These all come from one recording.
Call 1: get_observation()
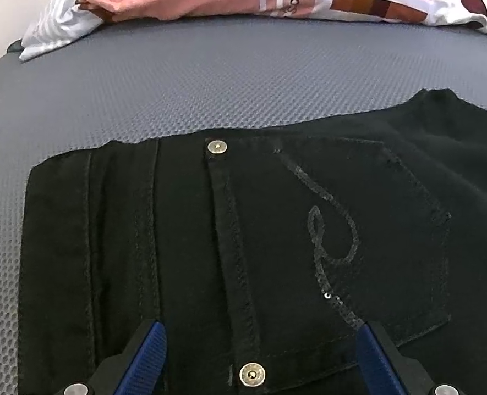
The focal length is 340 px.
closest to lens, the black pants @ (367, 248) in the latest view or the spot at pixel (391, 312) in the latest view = spot at pixel (391, 312) in the latest view
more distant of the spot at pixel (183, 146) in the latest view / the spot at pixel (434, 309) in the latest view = spot at pixel (183, 146) in the latest view
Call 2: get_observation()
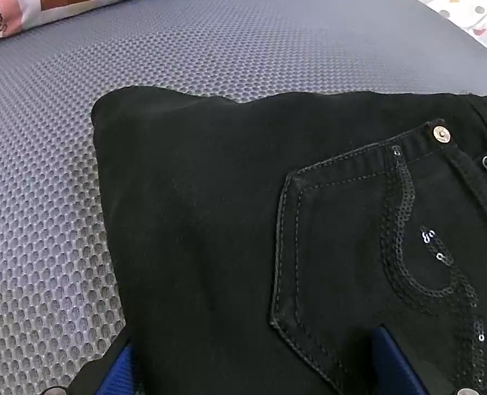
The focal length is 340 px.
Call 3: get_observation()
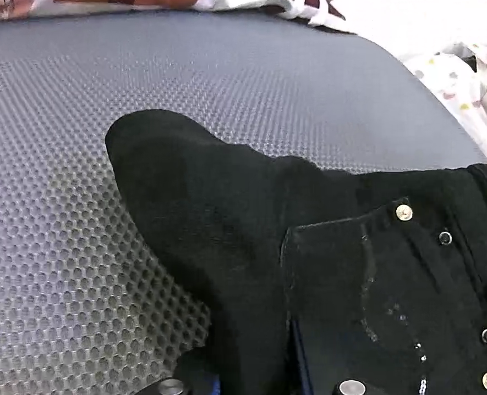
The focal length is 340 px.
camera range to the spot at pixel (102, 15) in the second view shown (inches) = 11.8
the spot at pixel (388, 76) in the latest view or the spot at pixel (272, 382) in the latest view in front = spot at pixel (272, 382) in the latest view
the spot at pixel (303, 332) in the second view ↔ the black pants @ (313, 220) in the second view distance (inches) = 1.7
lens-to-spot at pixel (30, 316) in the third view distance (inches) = 4.8
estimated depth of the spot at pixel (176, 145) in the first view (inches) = 7.6
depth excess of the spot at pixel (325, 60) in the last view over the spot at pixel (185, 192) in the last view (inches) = 11.4
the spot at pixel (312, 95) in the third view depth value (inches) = 13.1
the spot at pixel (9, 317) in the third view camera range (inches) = 4.6
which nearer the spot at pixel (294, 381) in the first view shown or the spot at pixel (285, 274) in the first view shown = spot at pixel (294, 381) in the first view shown
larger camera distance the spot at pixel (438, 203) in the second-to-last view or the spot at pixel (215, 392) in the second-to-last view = spot at pixel (438, 203) in the second-to-last view
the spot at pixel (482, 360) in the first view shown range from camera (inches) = 4.2
